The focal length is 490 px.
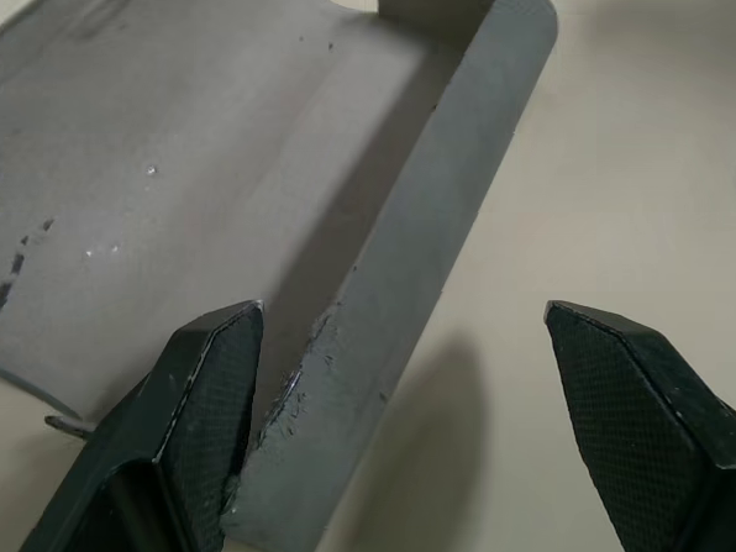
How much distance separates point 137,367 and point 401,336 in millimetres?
62

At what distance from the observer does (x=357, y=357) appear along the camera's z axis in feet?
0.291

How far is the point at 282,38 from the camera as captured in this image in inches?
6.33

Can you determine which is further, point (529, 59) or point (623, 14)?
point (623, 14)

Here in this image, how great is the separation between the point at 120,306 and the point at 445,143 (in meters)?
0.086

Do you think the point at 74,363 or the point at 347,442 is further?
the point at 74,363

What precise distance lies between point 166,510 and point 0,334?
7.9 cm

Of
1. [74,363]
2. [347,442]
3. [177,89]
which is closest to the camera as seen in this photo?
[347,442]

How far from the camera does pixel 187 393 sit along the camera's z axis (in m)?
0.064

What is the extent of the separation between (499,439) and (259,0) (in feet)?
0.523

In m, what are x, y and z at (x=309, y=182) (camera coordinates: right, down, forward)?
(-0.017, -0.027, 0.139)

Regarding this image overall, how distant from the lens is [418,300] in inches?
3.90

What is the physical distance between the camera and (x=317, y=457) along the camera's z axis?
80 millimetres

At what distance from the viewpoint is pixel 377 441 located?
108mm

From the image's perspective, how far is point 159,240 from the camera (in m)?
0.126

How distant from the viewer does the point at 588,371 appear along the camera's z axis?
8.6 cm

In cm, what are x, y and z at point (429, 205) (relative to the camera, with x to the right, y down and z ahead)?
(1.3, -1.5, 10.5)

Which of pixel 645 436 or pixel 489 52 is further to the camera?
pixel 489 52

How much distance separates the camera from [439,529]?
0.101 meters

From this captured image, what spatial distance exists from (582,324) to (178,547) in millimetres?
74

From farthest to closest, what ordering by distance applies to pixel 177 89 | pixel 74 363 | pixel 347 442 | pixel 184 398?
pixel 177 89
pixel 74 363
pixel 347 442
pixel 184 398

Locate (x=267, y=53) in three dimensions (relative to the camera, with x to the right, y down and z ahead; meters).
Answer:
(-0.033, -0.073, 0.158)
